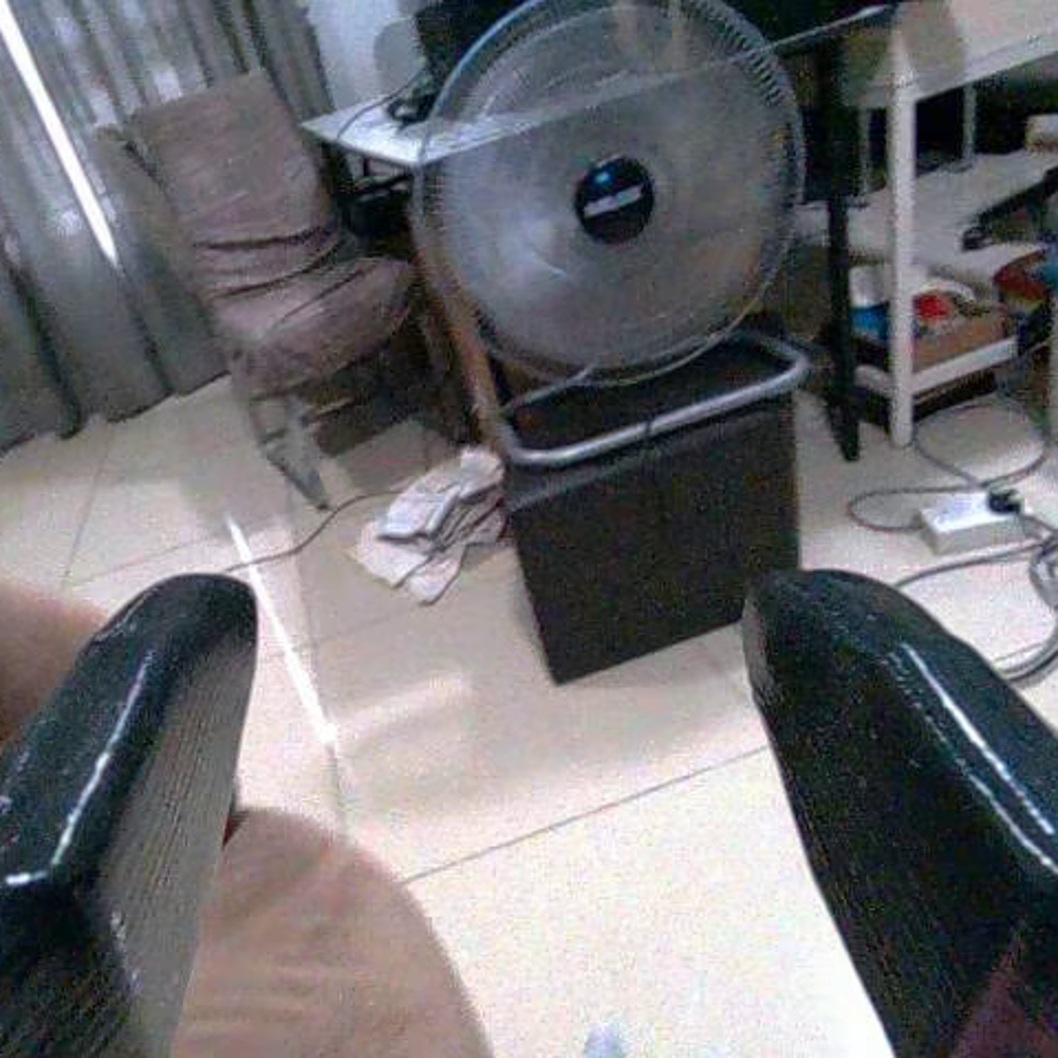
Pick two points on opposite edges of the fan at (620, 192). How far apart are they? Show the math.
Actual span ≈ 43.7 cm
Edge pixels: (415, 192), (801, 192)
Apparent span = 801 - 415 = 386 px
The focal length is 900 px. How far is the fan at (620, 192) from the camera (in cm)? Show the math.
Distance from the camera = focal length × actual span / apparent span = 900 × 43.7 / 386 = 101.9 cm
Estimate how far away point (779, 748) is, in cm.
9.9
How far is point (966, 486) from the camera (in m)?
1.298
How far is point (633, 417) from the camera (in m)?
1.091
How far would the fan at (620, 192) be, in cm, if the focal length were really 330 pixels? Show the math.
Distance from the camera = focal length × actual span / apparent span = 330 × 43.7 / 386 = 37.4 cm
